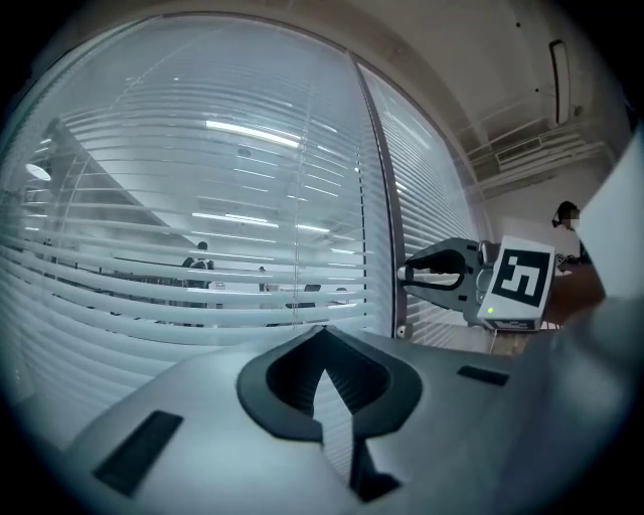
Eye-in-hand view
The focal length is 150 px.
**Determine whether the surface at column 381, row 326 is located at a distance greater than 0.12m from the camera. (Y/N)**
Y

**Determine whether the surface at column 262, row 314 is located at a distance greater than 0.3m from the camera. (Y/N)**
N

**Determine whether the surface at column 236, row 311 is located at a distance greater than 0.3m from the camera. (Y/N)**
N

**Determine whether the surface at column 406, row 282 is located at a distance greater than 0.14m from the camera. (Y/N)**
Y

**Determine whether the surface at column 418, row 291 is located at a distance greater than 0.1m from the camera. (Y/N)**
Y

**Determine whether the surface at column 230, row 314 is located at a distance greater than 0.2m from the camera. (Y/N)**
N

